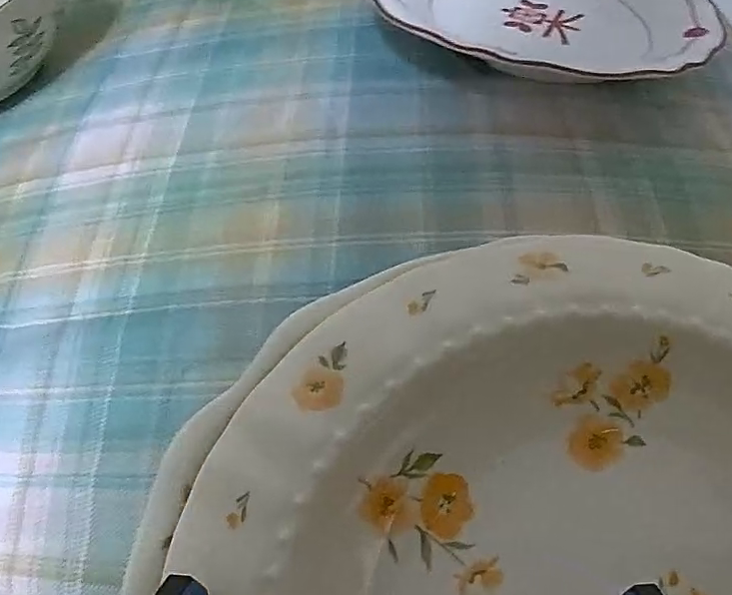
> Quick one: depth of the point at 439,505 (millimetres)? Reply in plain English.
132 mm, roughly.
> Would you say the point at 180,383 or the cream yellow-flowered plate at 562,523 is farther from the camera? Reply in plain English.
The farther one is the point at 180,383.
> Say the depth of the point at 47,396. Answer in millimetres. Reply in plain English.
It's about 186 mm away.
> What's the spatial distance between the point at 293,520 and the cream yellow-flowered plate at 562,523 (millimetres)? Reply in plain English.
Somewhere around 67 mm.
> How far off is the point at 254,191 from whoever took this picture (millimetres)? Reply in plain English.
I'd say 229 mm.
